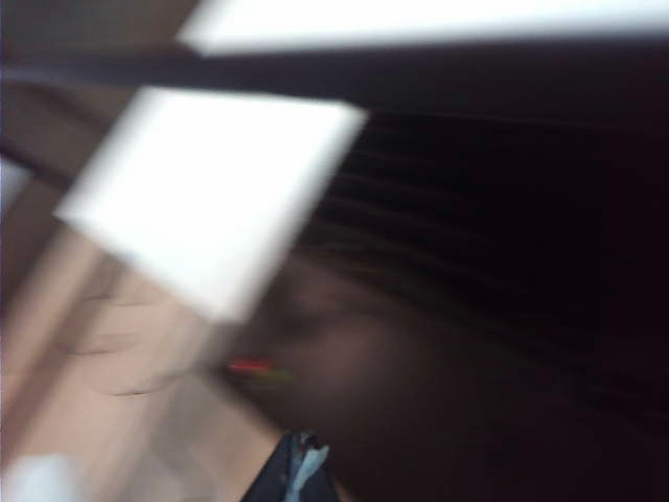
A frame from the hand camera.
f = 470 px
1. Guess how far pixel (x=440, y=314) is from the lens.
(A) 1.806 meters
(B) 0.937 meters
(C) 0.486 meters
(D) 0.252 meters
D
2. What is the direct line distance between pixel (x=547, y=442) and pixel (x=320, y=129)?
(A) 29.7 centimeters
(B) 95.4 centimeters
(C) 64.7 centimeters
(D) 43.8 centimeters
A
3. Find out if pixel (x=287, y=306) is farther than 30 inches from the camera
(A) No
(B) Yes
A
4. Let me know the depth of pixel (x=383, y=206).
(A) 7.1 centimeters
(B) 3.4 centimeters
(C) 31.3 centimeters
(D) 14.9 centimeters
C
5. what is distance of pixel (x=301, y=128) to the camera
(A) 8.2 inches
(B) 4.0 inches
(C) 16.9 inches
C
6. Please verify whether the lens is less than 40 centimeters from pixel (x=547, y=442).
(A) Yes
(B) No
A
